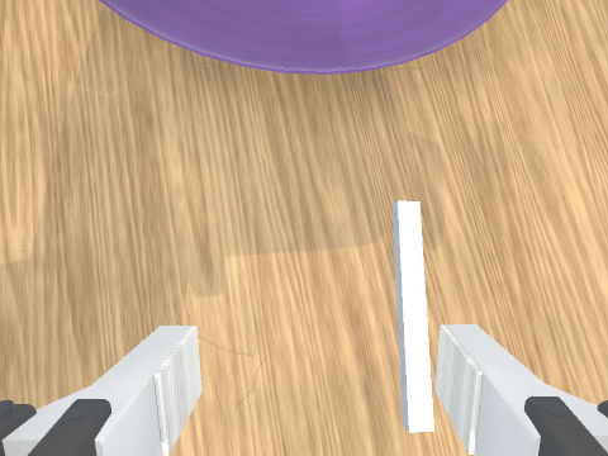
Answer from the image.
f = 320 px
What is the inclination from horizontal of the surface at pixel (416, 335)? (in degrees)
approx. 0°
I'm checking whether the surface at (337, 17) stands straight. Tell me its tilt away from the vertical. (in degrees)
approx. 77°
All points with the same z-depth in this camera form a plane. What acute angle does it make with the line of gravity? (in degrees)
approx. 79°
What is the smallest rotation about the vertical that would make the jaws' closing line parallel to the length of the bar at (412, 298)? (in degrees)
approx. 90°
